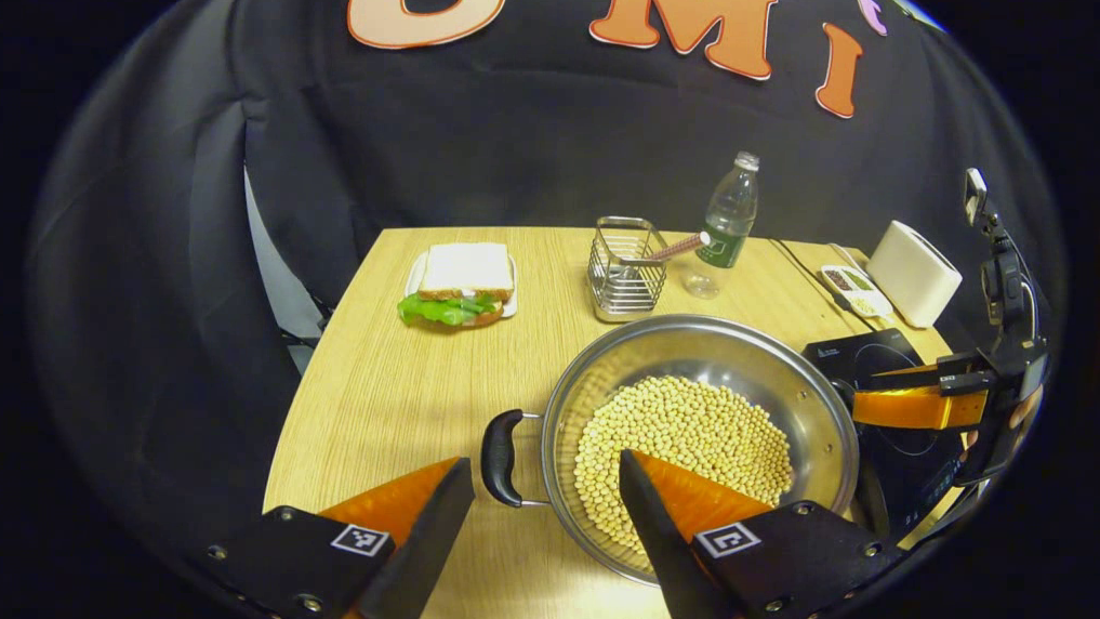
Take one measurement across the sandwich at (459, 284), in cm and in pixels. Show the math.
True size ~ 9.7 cm
Edges: (419, 284), (513, 284)
Size in the image = 513 - 419 = 94 px
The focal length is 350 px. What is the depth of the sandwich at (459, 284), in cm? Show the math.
Distance from the camera = focal length * true size / size in the image = 350 * 9.7 / 94 = 36.1 cm
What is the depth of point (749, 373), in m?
0.29
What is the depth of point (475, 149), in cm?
53.3
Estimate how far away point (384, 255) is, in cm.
47.4
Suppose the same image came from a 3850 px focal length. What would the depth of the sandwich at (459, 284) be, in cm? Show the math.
Distance from the camera = focal length * true size / size in the image = 3850 * 9.7 / 94 = 397.3 cm
